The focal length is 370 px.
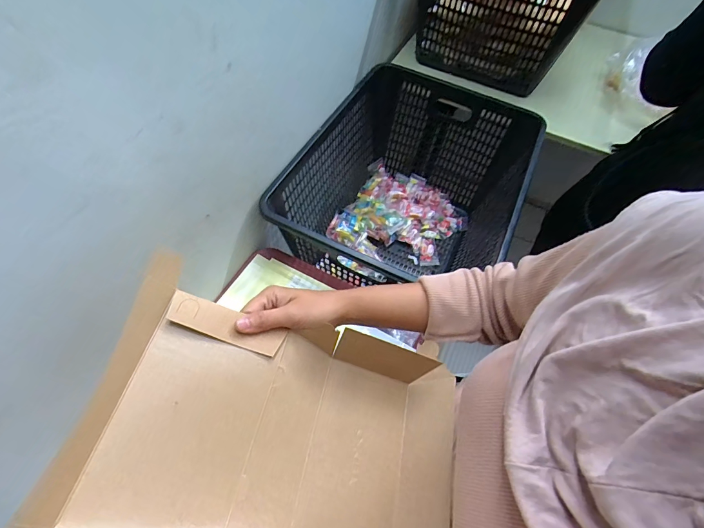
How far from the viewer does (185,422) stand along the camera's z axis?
302mm

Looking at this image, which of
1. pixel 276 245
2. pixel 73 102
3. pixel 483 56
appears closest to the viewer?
pixel 73 102

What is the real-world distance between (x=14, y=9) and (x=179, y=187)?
9.20 inches

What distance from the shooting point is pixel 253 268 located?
0.737 metres

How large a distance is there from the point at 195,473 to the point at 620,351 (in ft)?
1.010

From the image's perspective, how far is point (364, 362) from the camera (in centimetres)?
37.6

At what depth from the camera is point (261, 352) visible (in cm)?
34.0

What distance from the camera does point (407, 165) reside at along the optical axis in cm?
110.8

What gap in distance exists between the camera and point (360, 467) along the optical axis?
0.338 meters

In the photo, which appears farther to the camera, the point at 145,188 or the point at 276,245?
the point at 276,245

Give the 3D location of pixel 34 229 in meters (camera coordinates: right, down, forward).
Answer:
(-0.266, -0.029, 0.311)

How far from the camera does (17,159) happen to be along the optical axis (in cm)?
28.5

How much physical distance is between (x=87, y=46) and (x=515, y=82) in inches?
37.48

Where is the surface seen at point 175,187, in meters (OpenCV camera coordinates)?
(-0.225, -0.098, 0.474)

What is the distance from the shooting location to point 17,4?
26.1 cm

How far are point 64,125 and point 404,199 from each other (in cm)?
85.1

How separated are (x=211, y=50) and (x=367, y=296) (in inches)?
13.48

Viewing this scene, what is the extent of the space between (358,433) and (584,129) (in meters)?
0.927

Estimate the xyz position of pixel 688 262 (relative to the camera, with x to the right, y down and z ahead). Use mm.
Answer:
(188, -1, 208)

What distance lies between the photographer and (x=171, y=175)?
1.519 ft

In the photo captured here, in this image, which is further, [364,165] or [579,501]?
[364,165]

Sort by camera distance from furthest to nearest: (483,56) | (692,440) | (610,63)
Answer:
(610,63) > (483,56) > (692,440)
